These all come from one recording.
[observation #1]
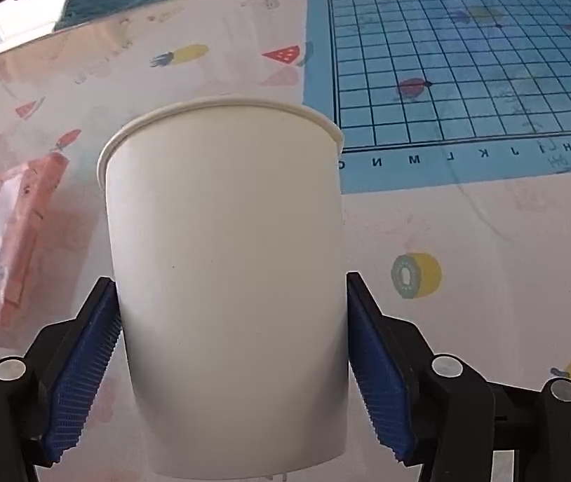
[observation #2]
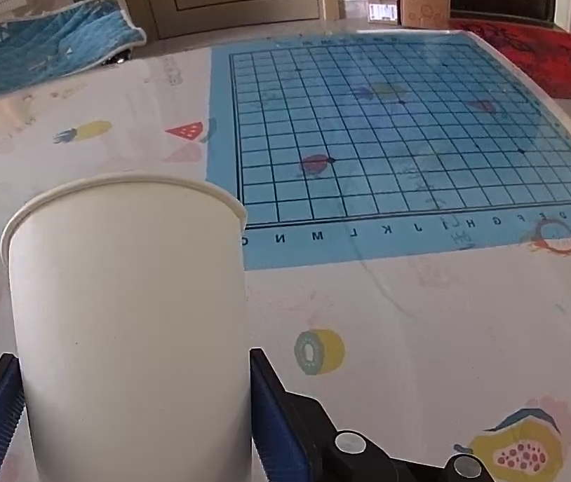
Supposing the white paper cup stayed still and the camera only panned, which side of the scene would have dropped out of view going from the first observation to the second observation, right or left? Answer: Left
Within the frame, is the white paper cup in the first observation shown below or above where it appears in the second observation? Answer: Above
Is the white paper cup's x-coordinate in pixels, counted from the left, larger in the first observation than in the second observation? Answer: Yes
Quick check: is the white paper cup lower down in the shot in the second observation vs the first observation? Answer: Yes
